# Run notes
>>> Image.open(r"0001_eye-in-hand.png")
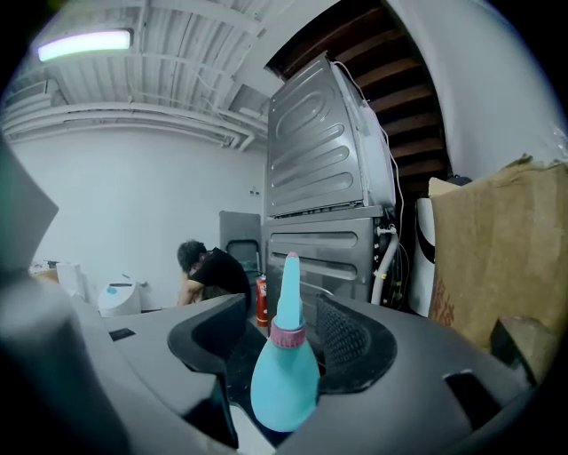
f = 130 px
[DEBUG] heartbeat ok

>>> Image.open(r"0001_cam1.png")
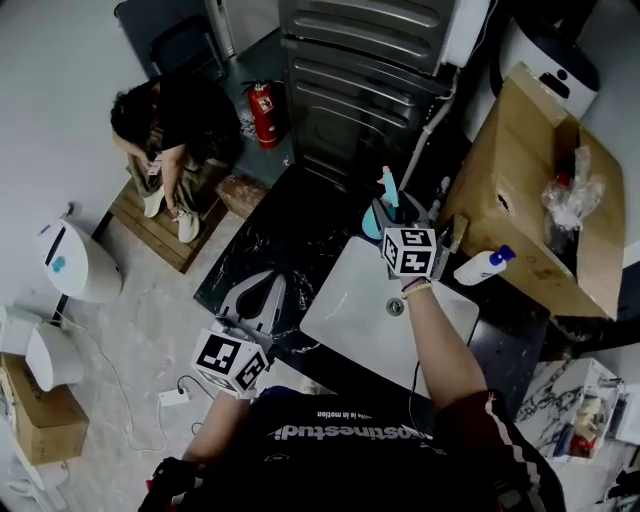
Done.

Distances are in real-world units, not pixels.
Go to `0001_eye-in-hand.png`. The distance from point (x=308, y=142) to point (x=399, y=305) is 34.1 inches.
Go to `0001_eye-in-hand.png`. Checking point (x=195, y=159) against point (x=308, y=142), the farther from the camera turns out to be point (x=195, y=159).
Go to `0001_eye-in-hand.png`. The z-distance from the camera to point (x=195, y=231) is 61.6 inches.
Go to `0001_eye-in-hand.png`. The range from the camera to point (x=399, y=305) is 19.0 inches.
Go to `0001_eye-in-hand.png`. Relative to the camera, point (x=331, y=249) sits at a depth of 15.8 inches.
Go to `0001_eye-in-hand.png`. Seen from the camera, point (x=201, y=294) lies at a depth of 30.1 inches.
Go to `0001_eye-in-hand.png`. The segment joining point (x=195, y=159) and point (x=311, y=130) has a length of 72.4 inches.
